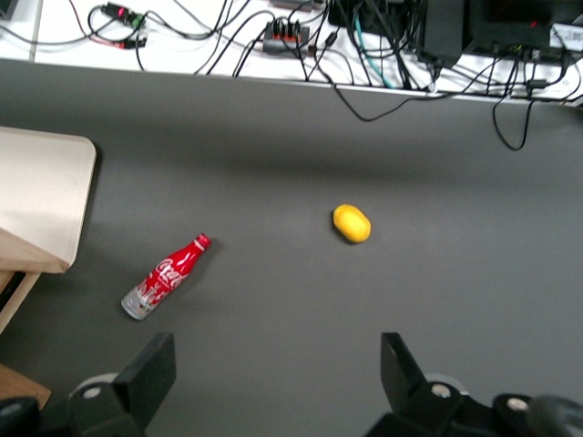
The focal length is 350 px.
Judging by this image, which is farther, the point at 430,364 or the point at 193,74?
the point at 193,74

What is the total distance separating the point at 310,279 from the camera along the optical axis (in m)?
0.696

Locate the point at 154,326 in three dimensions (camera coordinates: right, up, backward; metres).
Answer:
(-0.269, -0.205, -0.666)

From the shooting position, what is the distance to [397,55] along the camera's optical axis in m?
0.774

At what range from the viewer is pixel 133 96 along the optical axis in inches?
28.75

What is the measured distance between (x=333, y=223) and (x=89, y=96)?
572 mm

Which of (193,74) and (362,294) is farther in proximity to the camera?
(193,74)

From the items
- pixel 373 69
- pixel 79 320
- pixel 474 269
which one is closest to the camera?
pixel 79 320

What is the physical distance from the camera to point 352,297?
0.696 meters

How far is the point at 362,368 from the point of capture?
677 millimetres

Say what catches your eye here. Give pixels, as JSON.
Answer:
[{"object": "drawer", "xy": [31, 255]}]

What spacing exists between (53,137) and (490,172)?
3.008 feet

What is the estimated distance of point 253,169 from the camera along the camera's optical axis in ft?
2.369

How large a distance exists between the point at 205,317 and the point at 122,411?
618 millimetres

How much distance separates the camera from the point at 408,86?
77.0 cm

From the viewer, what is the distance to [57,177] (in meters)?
0.696

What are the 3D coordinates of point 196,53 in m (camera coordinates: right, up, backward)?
(-0.216, 0.360, -0.757)

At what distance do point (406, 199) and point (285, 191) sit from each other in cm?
25.3
